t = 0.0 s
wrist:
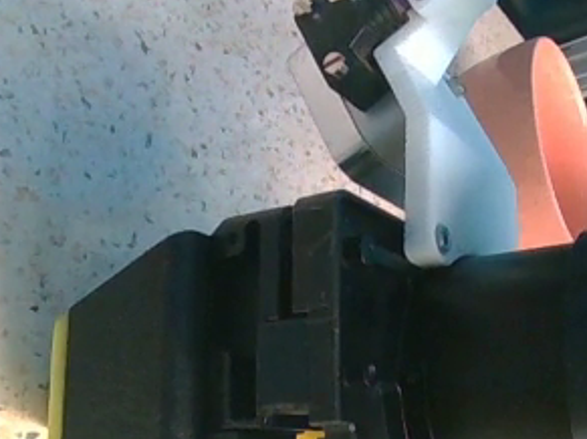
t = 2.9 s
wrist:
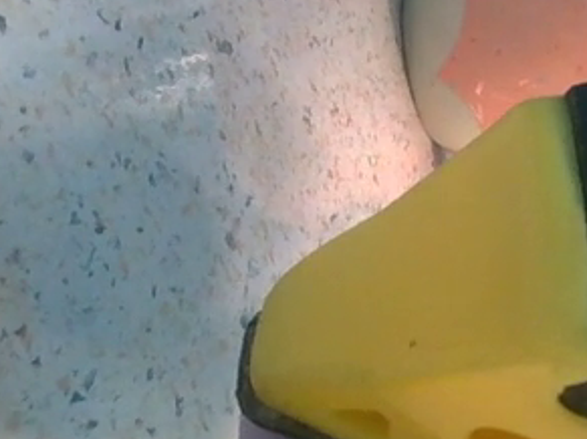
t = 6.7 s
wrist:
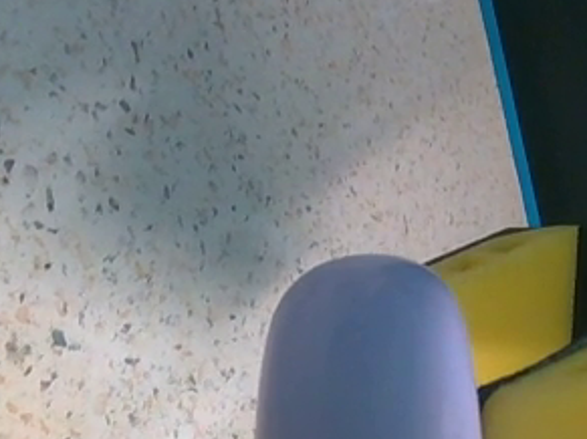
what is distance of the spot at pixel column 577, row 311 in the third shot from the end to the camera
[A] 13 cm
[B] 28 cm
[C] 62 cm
A
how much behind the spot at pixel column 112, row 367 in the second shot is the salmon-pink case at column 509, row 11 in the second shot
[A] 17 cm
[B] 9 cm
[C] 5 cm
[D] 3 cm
A
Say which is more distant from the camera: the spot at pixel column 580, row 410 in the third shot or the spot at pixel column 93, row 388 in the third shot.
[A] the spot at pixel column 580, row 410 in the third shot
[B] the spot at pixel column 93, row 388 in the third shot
B
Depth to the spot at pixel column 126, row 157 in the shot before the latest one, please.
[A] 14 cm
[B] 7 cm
A
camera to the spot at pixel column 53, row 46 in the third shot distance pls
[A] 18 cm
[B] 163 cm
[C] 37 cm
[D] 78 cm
A
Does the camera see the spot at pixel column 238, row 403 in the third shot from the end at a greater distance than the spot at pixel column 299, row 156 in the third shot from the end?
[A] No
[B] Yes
A
